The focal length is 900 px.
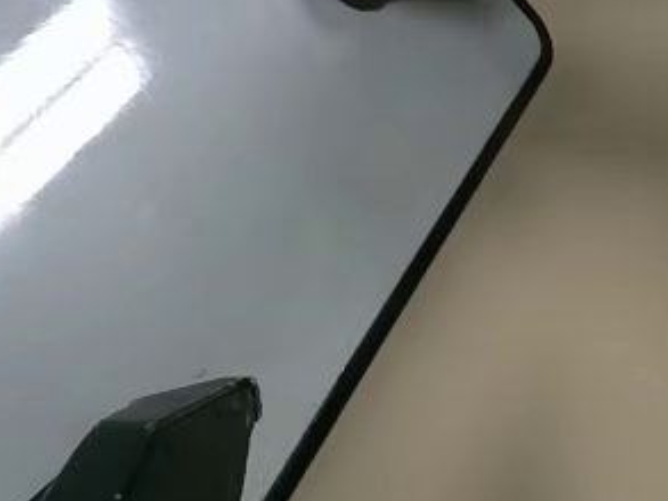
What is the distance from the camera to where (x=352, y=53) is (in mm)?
236

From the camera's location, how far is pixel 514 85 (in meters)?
0.261

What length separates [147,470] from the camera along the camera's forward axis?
0.240ft

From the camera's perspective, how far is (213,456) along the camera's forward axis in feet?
0.295

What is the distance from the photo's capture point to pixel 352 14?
23.9 centimetres

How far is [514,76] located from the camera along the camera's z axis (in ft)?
0.858
